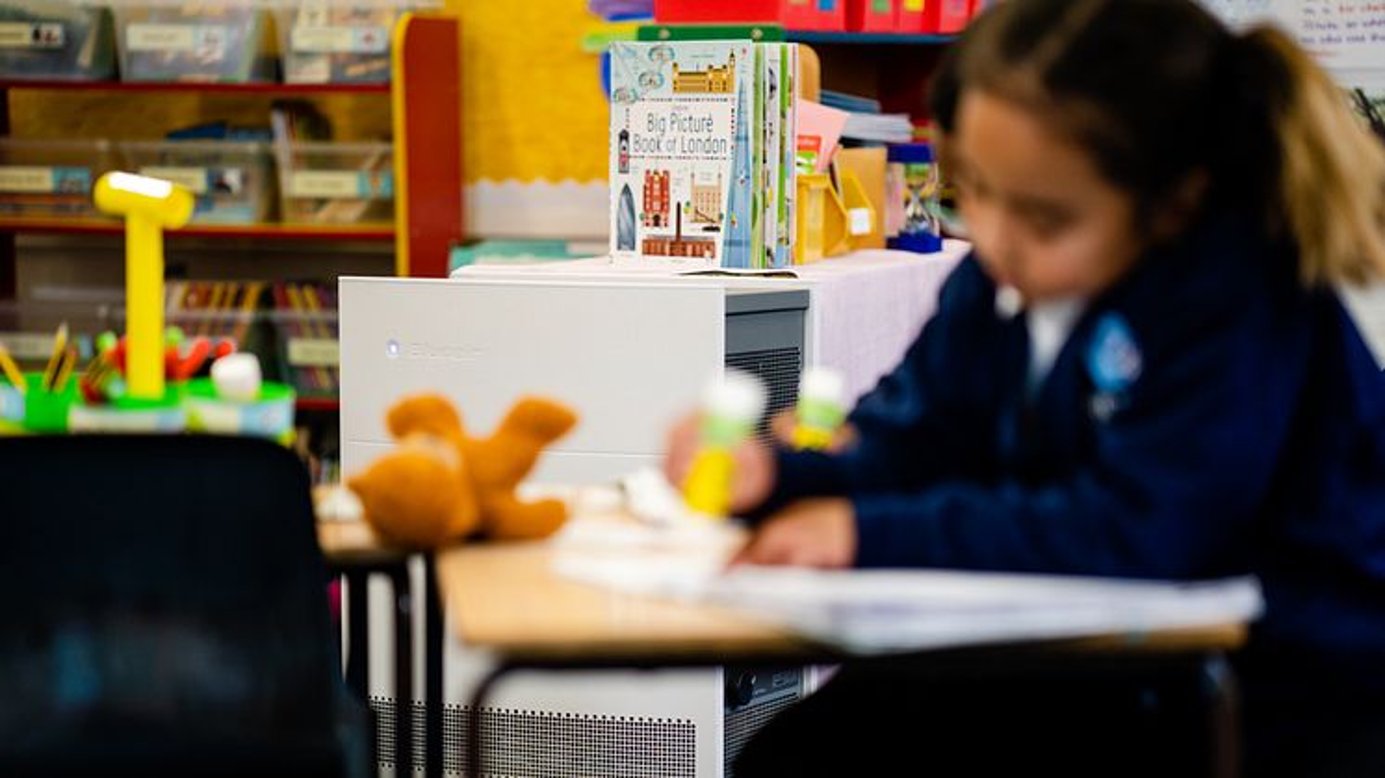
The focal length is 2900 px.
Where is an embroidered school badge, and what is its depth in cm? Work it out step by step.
Position in the image: (1113, 364)
Edge pixels: (1105, 420), (1116, 314)
Apparent span = √((1116 − 1105)² + (420 − 314)²) = 107 px
Actual span ≈ 6.4 cm
Distance = focal length × actual span / apparent span = 2900 × 6.4 / 107 = 173.5 cm
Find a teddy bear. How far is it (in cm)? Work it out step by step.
Position in the image: (461, 474)
Edge pixels: (359, 496), (576, 422)
Apparent span = √((576 − 359)² + (496 − 422)²) = 229 px
Actual span ≈ 14.7 cm
Distance = focal length × actual span / apparent span = 2900 × 14.7 / 229 = 186.2 cm
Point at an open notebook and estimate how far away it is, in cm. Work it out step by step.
Position in the image: (899, 595)
Edge pixels: (554, 561), (1255, 617)
Apparent span = √((1255 − 554)² + (617 − 561)²) = 703 px
Actual span ≈ 39.8 cm
Distance = focal length × actual span / apparent span = 2900 × 39.8 / 703 = 164.2 cm
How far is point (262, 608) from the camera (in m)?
1.80
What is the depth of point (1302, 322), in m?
1.75
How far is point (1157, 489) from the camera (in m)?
1.68
